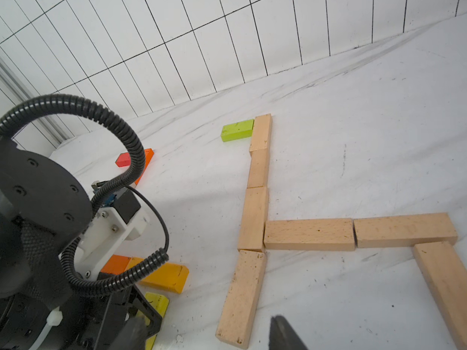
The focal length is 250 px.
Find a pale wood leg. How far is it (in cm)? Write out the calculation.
Location: (240, 299)
Opposite edges: (227, 295), (258, 302)
Span in the image = sqrt((258 - 227)^2 + (302 - 295)^2) = 32 px
Physical span: about 3.2 cm
Depth = focal length * physical span / span in the image = 250 * 3.2 / 32 = 25.0 cm
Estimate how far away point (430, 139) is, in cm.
30.2
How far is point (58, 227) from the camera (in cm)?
13.6
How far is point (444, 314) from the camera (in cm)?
19.4
